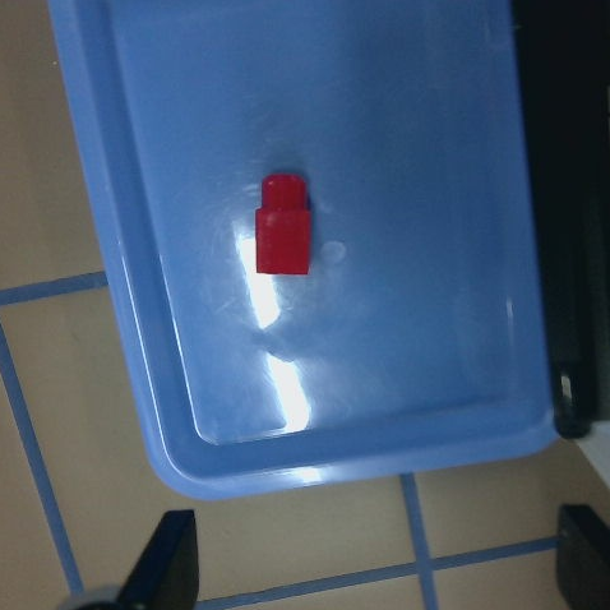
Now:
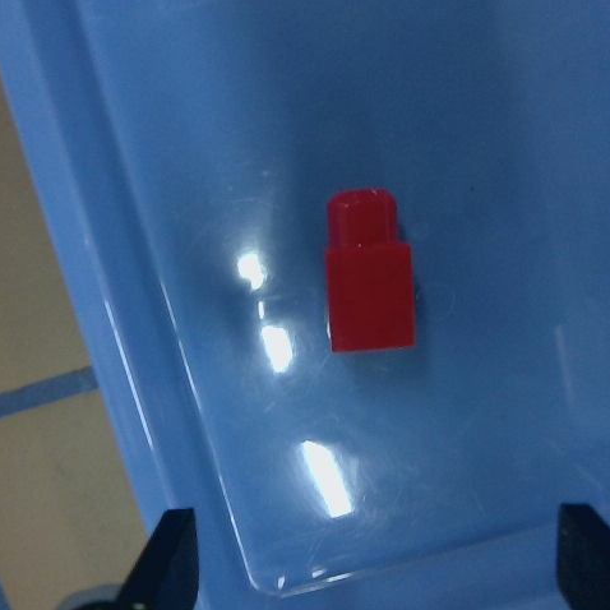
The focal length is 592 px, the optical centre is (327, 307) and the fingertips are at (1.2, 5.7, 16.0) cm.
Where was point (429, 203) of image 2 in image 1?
[333, 189]
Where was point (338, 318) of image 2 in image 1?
[261, 252]
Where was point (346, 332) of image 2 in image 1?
[265, 261]
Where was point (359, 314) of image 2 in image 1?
[274, 251]
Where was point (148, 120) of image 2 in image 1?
[154, 116]
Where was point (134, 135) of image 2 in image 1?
[144, 125]
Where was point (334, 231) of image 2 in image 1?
[264, 198]
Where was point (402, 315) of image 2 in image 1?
[301, 256]
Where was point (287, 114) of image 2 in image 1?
[244, 121]
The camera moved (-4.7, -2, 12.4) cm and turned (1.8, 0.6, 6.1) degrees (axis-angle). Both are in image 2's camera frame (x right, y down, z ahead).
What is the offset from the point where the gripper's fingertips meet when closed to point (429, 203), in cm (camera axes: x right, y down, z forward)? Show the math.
Match in image 1: (333, 189)
Lens distortion: small
With the camera's turn undone = (333, 189) rotated by (-1.8, -0.6, -6.1) degrees = (315, 209)
Disparity in x = 315 − 429 = -114 px
Pixels from centre = 315 − 327 = -12 px
Depth = (focal length × move right − pixels from centre × move ahead) ÷ disparity = (592 × (-4.7) − (-12) × 12.4) ÷ (-114) = (-2782.4 − (-148.8)) ÷ (-114) = -2633.6 ÷ (-114) = 23.1 cm
Right of the camera = (x − centre x) × depth ÷ focal length = (429 − 327) × 23.1 ÷ 592 = 4.0 cm
Down from the camera = (y − centre y) × depth ÷ focal length = (203 − 307) × 23.1 ÷ 592 = -4.1 cm
Offset = (right, down, depth) − fingertips = (4.0, -4.1, 23.1) − (1.2, 5.7, 16.0) = (2.8, -9.8, 7.1) cm
Between the fingers? no
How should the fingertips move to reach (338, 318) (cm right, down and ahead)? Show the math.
Match in image 1: (261, 252)
Lens distortion: small
With the camera's turn undone = (261, 252) rotated by (-1.8, -0.6, -6.1) degrees = (250, 278)
Disparity in x = 250 − 338 = -88 px
Pixels from centre = 250 − 327 = -77 px
Depth = (focal length × move right − pixels from centre × move ahead) ÷ disparity = (592 × (-4.7) − (-77) × 12.4) ÷ (-88) = (-2782.4 − (-954.8)) ÷ (-88) = -1827.6 ÷ (-88) = 20.8 cm
Right of the camera = (x − centre x) × depth ÷ focal length = (338 − 327) × 20.8 ÷ 592 = 0.4 cm
Down from the camera = (y − centre y) × depth ÷ focal length = (318 − 307) × 20.8 ÷ 592 = 0.4 cm
Offset = (right, down, depth) − fingertips = (0.4, 0.4, 20.8) − (1.2, 5.7, 16.0) = (-0.8, -5.3, 4.8) cm
Between the fingers? no
